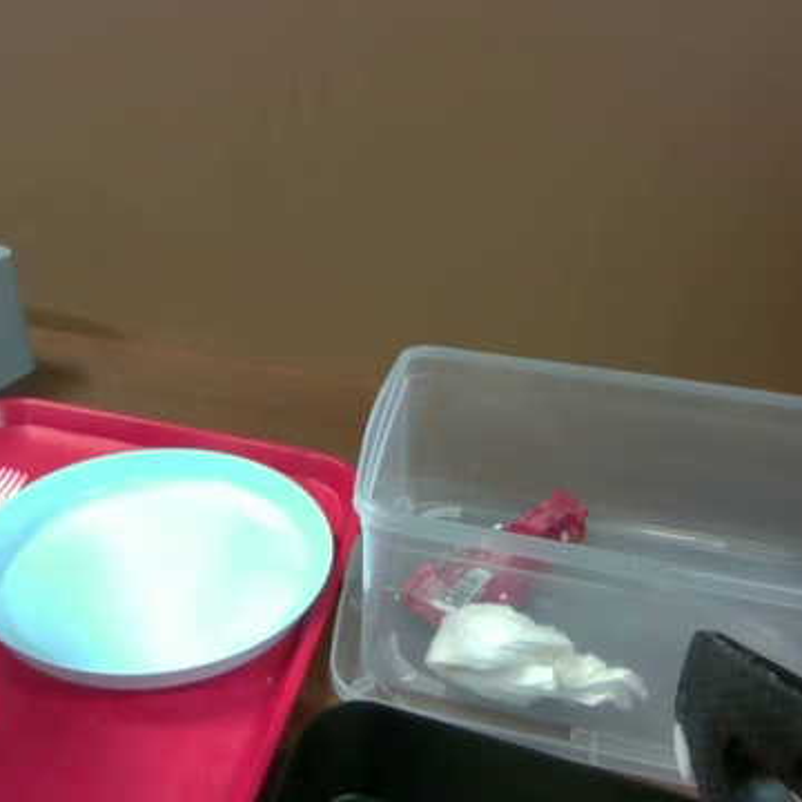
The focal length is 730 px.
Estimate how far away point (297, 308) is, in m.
0.637
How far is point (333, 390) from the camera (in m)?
0.608
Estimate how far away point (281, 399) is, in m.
0.589
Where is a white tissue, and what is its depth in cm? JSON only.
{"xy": [504, 656], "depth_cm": 29.5}
